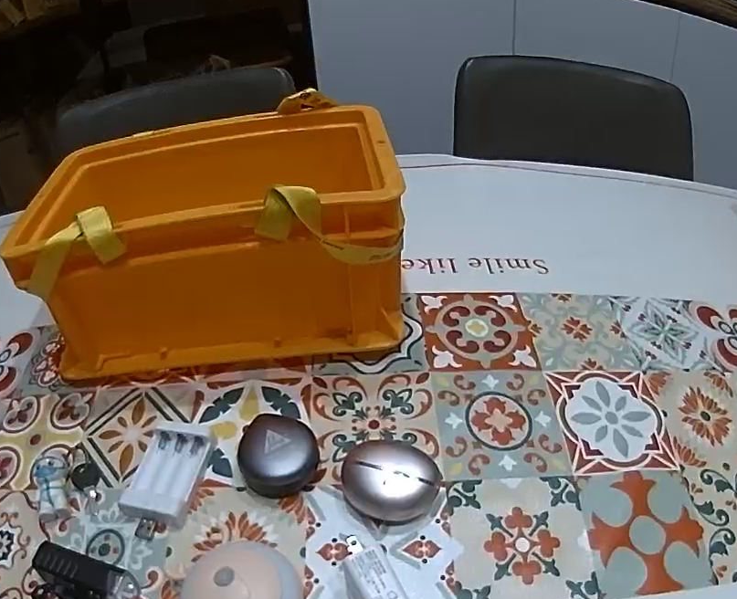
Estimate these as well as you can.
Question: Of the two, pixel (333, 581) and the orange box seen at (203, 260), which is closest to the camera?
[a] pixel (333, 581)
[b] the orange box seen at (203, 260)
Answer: [a] pixel (333, 581)

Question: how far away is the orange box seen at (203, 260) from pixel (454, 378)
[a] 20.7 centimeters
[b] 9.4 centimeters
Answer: [a] 20.7 centimeters

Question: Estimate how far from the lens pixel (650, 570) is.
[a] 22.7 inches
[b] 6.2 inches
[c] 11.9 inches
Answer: [c] 11.9 inches

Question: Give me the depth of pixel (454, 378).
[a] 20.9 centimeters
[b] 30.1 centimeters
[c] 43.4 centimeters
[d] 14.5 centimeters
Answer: [c] 43.4 centimeters

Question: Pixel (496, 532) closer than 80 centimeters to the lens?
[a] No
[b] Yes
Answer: [b] Yes

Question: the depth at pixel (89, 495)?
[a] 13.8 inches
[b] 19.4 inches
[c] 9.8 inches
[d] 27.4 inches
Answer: [a] 13.8 inches

